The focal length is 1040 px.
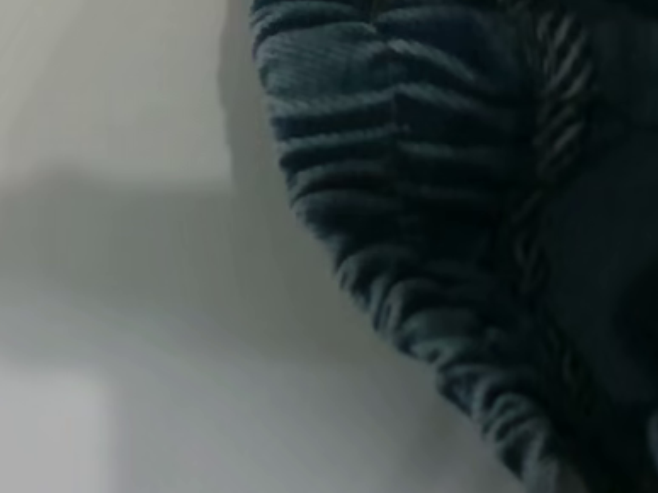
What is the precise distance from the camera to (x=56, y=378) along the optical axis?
174 millimetres

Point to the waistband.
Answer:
(391,128)

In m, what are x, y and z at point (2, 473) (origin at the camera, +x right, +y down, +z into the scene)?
(-0.055, 0.038, 0.171)

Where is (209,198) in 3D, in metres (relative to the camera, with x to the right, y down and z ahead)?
(-0.021, -0.008, 0.180)

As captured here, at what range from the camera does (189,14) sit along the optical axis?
0.589ft

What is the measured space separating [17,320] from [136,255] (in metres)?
0.02

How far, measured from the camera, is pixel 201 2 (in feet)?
0.59

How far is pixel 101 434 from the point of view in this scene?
0.17 meters

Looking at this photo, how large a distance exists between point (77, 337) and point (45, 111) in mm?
39

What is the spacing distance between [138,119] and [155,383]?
0.04m

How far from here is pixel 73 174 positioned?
17.5cm

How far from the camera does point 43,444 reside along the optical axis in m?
0.17

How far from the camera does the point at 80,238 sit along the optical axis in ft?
0.58

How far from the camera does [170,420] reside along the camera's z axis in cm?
17.7

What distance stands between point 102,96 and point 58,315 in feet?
0.12
